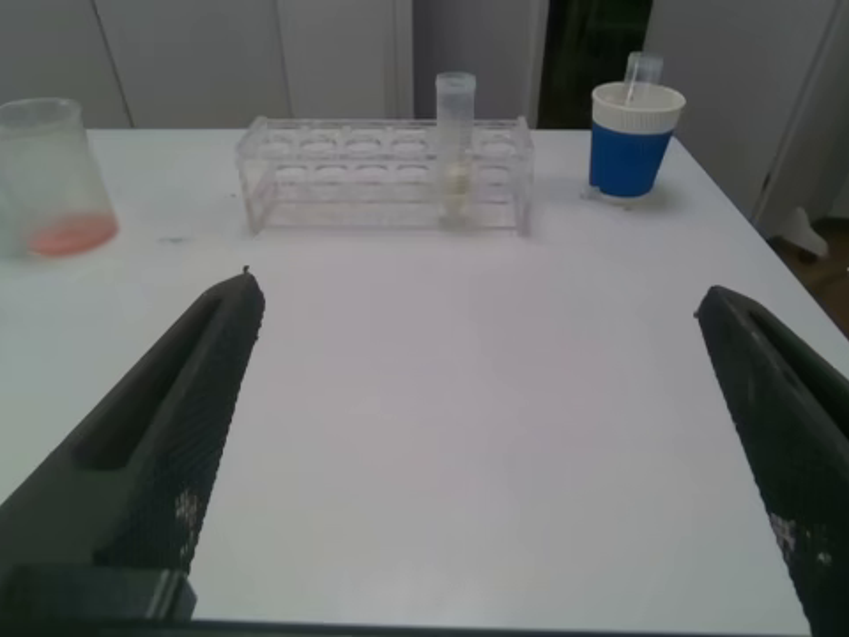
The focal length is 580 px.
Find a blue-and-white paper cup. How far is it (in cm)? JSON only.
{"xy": [632, 133], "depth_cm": 48.3}
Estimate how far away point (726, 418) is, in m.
0.325
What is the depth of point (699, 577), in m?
0.254
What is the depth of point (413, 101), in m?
1.117
